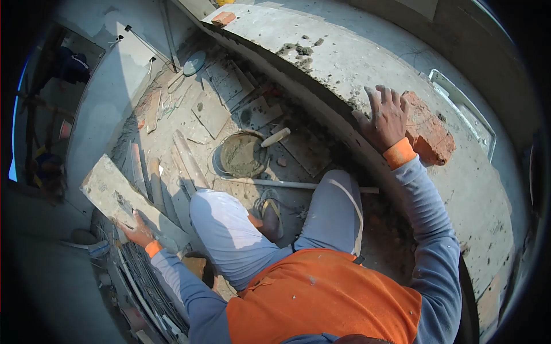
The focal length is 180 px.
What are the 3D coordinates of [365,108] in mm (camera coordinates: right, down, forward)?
(233, -167, 397)

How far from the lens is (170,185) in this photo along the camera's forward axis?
1.047m

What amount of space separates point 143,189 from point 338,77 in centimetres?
140.7

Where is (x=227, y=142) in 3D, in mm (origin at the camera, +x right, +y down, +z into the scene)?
(-238, -149, 850)

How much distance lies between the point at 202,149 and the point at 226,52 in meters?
0.819

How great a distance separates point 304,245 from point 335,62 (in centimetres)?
57.4

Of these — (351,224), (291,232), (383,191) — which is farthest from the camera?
(291,232)

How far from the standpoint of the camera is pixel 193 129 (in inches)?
45.13

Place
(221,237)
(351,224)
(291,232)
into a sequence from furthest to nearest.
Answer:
(291,232), (351,224), (221,237)

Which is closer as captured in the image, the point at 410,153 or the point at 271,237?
the point at 410,153

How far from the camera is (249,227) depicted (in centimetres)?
49.6

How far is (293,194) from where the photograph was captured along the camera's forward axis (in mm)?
839

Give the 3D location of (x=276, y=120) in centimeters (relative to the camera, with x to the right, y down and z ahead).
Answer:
(0.7, -28.3, 91.9)

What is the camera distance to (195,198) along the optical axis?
17.46 inches

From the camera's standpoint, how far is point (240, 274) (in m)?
0.435

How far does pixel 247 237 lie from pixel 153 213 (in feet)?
1.063

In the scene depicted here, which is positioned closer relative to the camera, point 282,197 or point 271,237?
point 271,237

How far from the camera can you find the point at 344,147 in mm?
758

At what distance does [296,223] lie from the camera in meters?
0.838

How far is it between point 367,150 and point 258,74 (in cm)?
85.8

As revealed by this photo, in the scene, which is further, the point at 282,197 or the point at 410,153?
the point at 282,197

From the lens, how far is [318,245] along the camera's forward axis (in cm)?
49.3

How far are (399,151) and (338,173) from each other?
319 millimetres
